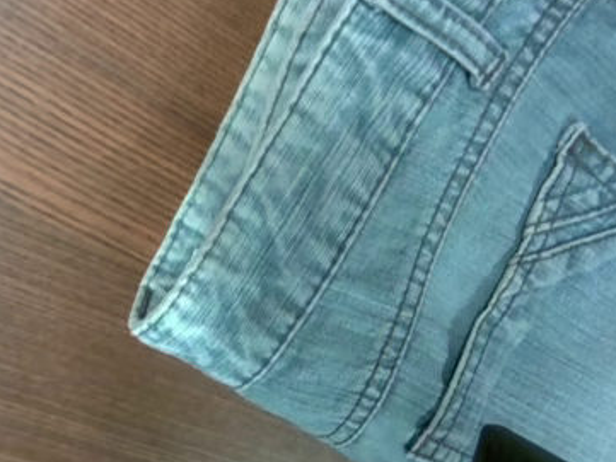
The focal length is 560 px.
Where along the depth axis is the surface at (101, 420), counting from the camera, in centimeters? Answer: Roughly 19.5 cm.
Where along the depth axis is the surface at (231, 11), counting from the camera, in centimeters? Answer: Roughly 17.9 cm.
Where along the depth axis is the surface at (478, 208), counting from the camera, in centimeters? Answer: Roughly 21.2 cm.
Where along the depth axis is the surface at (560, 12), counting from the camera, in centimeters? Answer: Roughly 20.8 cm.
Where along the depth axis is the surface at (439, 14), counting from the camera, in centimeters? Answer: Roughly 18.5 cm.
